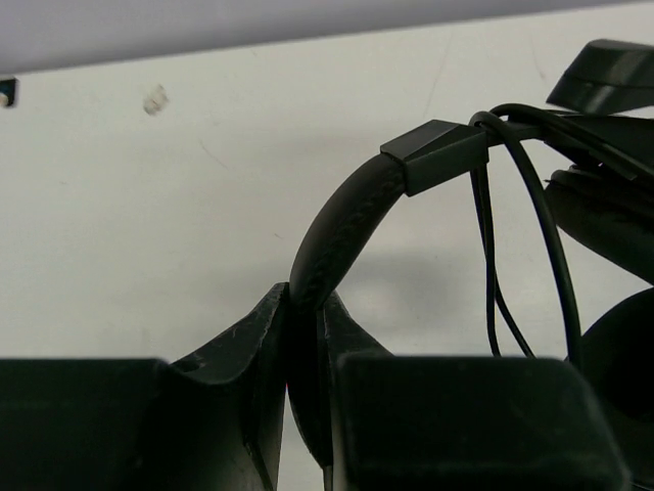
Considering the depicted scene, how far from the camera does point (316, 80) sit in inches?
15.50

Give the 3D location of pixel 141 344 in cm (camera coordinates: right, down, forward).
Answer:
(-16.1, 8.6, 36.2)

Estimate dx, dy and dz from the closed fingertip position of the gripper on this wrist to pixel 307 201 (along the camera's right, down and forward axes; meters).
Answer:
(-0.006, -0.061, 0.223)

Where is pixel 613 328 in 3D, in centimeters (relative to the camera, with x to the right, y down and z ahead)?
(11.7, 3.2, 15.8)

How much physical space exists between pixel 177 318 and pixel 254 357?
307 mm

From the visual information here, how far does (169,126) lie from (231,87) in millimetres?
73

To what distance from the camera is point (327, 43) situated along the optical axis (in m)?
0.40

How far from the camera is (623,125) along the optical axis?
0.12 metres

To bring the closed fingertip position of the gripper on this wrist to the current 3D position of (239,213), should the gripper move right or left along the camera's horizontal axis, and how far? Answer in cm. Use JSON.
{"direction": "left", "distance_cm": 6.9}

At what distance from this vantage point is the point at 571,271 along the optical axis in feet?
1.12

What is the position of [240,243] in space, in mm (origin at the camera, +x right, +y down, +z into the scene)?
(-73, -5, 371)

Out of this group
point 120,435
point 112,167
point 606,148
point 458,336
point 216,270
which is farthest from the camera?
point 112,167

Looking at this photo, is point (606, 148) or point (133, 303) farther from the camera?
point (133, 303)

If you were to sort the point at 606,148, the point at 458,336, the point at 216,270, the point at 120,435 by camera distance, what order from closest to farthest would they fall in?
the point at 120,435 → the point at 606,148 → the point at 458,336 → the point at 216,270

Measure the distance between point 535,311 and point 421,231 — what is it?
0.12 meters

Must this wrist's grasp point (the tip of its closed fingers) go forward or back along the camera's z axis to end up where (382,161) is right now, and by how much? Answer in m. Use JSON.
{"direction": "back", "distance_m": 0.035}

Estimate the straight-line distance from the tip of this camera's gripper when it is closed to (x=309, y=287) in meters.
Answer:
0.03

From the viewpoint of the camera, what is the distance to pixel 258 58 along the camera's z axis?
40.3 centimetres

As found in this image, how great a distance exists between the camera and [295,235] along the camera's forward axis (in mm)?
368

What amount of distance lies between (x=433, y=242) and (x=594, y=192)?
23.5 cm

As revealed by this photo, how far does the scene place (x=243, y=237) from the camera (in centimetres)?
37.1

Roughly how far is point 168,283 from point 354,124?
23.0 cm

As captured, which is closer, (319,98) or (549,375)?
(549,375)

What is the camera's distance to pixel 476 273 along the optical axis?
1.145ft

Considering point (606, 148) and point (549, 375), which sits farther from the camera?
point (606, 148)

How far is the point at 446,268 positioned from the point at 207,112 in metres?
0.27

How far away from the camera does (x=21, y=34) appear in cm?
38.1
